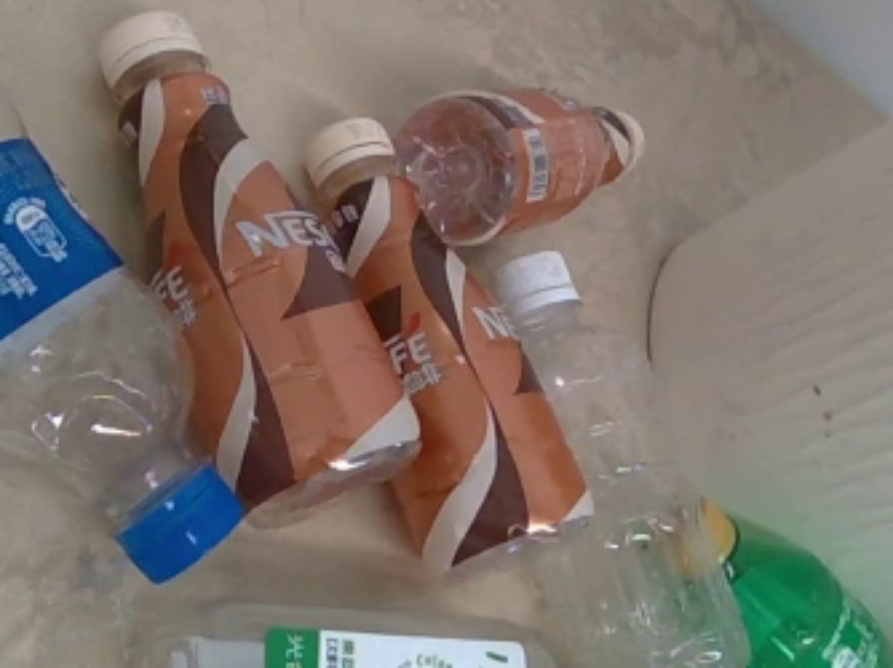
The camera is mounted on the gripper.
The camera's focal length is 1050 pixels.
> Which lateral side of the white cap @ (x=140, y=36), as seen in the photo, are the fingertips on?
Right.
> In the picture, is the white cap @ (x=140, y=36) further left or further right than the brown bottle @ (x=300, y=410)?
Left.
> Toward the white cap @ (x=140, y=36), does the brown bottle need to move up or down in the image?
Up.
